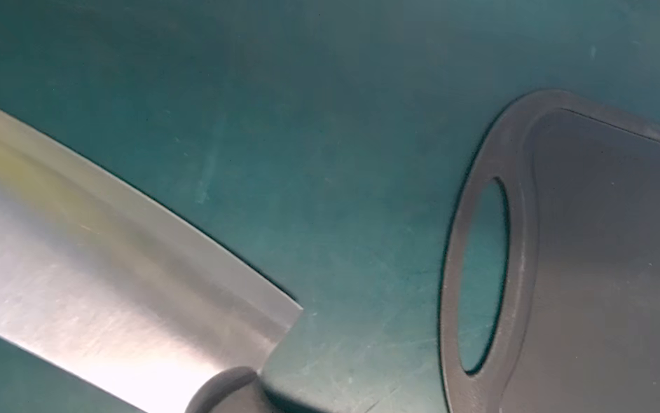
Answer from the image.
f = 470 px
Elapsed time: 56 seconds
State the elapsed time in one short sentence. The elapsed time is 56 seconds.
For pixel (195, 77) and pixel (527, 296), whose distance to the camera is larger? pixel (527, 296)
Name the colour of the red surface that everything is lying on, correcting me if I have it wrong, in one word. Green
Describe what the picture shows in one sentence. A wide metal blade with a dark handle and a dark cutting board with a handle slot lie on a scuffed green surface.
